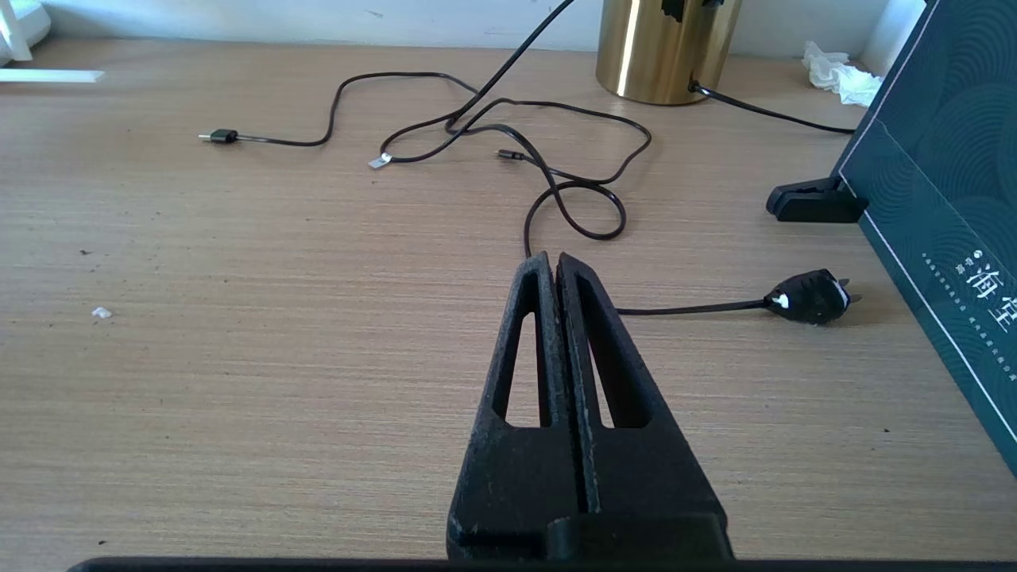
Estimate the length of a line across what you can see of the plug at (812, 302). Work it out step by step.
Physical size ≈ 3.2 cm
Edge pixels: (800, 275), (822, 323)
Size in pixels = sqrt((822 - 800)^2 + (323 - 275)^2) = 53 px
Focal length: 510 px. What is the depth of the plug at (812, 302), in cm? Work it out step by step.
Depth = focal length * physical size / size in pixels = 510 * 3.2 / 53 = 30.8 cm
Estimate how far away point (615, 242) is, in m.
0.355
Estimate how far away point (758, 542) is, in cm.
22.6
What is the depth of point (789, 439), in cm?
26.0
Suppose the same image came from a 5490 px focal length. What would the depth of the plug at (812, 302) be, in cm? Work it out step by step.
Depth = focal length * physical size / size in pixels = 5490 * 3.2 / 53 = 331.5 cm
